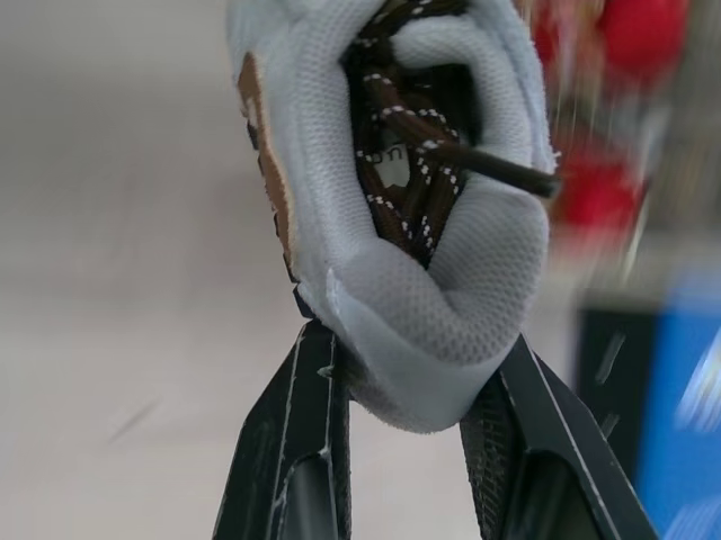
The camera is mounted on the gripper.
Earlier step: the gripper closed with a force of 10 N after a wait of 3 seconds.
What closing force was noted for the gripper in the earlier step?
10 N
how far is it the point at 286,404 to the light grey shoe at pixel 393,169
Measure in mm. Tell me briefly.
Straight line: 41 millimeters.
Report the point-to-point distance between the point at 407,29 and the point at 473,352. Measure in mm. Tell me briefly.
Around 47 millimeters, point to point.
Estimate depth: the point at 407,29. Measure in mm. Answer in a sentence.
The depth is 64 millimeters.
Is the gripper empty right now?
No, it is holding something between its jaws.
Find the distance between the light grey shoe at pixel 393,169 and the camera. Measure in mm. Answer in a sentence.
It's about 73 millimeters away.
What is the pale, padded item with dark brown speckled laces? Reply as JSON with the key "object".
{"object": "shoe"}
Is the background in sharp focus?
The background is quite blurry.
